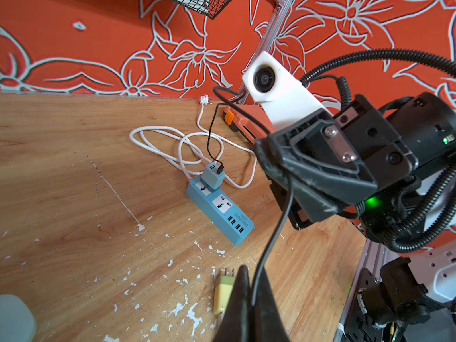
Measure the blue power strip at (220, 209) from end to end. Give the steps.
Actual span: about 15.7 cm
Edges: (191, 179), (246, 236)
Apparent span = sqrt((246 - 191)^2 + (236 - 179)^2) = 79 px
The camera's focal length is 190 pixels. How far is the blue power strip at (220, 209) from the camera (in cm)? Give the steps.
Depth = focal length * actual span / apparent span = 190 * 15.7 / 79 = 37.8 cm
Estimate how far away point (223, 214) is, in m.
0.38
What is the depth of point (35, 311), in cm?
21.3
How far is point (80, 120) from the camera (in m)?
0.41
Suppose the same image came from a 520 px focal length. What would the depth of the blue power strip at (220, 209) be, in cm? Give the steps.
Depth = focal length * actual span / apparent span = 520 * 15.7 / 79 = 103.3 cm
